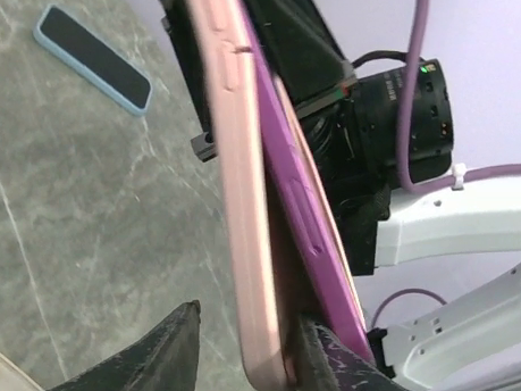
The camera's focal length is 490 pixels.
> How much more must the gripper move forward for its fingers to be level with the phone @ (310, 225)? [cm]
About 0.9 centimeters
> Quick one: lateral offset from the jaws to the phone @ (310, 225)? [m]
Right: 0.018 meters
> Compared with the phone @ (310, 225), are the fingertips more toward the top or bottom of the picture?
Bottom
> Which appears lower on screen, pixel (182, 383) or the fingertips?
Pixel (182, 383)
